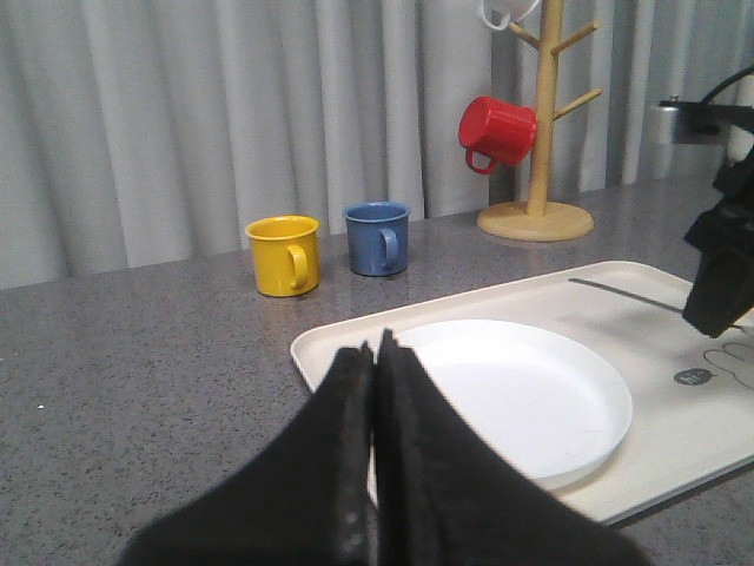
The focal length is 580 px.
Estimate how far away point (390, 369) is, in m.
0.11
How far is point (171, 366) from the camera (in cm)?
48.5
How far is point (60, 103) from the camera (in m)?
0.65
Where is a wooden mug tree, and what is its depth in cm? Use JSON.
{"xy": [544, 118], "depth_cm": 73.5}
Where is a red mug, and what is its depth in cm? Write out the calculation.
Position in the image: (494, 130)
Opposite edges: (459, 128), (532, 147)
Size in pixels = sqrt((532 - 459)**2 + (147 - 128)**2) = 75 px
True size ~ 9.4 cm
Depth = focal length * true size / size in pixels = 580 * 9.4 / 75 = 72.7 cm
